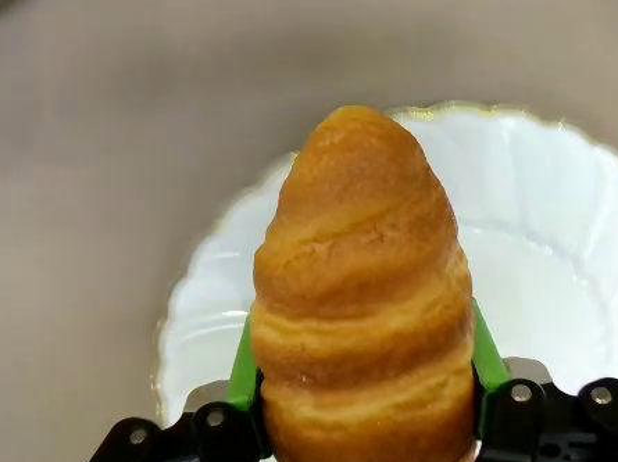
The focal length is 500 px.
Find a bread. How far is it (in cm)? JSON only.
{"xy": [364, 307], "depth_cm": 9.9}
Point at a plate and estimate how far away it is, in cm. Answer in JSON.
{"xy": [579, 264], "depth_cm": 16.9}
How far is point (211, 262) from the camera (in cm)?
16.6
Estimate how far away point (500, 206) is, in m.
0.16
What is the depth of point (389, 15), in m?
0.16
